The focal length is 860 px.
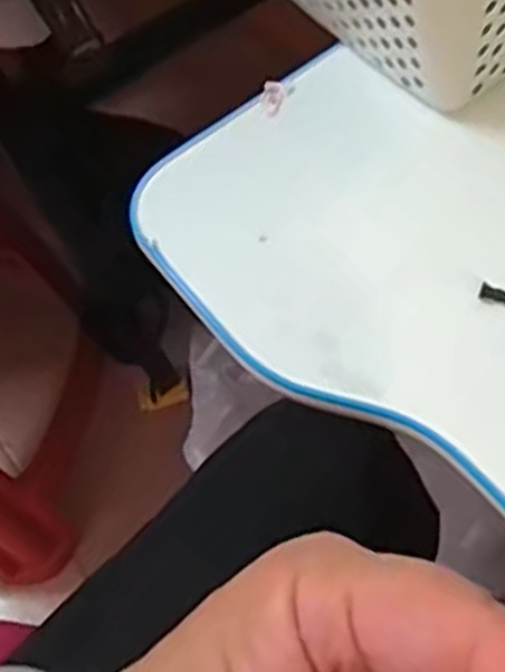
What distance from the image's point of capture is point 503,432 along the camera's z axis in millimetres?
369

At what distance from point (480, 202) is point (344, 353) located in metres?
0.106

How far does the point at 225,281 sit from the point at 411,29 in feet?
0.515

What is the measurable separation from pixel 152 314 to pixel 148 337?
28mm

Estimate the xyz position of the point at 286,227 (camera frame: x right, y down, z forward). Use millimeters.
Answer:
(18, -57, 439)

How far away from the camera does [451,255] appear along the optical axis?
1.346 feet

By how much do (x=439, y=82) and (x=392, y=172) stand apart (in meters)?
0.054

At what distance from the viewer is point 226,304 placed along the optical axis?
42.2 centimetres

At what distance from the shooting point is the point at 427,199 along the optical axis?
0.428 metres

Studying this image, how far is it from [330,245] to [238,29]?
15.71 inches

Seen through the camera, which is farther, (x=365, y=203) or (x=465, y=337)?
(x=365, y=203)

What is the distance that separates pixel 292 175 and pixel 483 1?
13.3cm

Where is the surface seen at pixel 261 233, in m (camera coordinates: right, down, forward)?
(0.006, -0.053, 0.438)

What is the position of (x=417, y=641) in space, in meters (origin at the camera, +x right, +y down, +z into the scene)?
(0.027, 0.049, 0.141)

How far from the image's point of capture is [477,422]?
1.225 feet

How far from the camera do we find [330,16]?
46.8 centimetres

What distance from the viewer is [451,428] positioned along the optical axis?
1.230 ft

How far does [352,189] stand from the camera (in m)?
0.443

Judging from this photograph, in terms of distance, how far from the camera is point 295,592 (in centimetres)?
15.8
